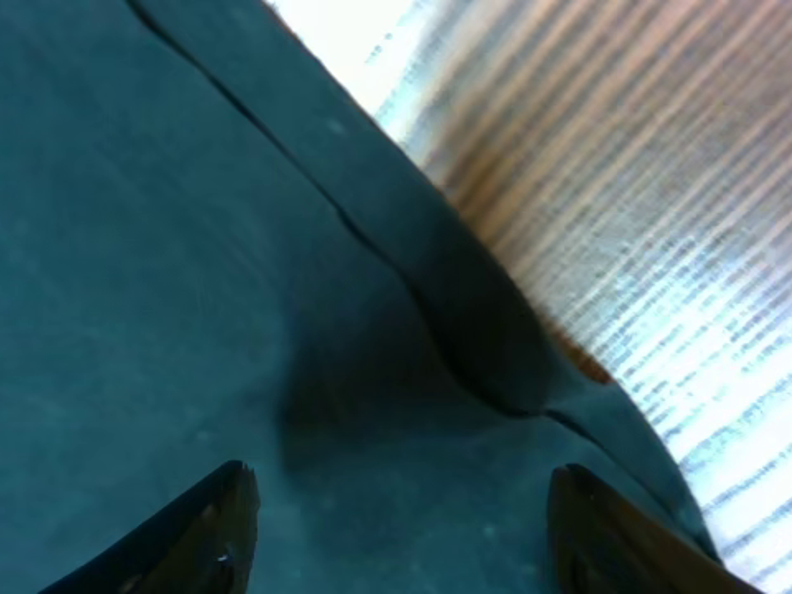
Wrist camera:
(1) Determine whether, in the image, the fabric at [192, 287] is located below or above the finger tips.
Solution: The fabric at [192, 287] appears above the finger tips in the image.
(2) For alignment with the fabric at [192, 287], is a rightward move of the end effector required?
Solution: Nope.
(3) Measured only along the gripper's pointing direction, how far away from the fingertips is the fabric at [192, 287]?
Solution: Roughly 0.033 m ahead of the tips.
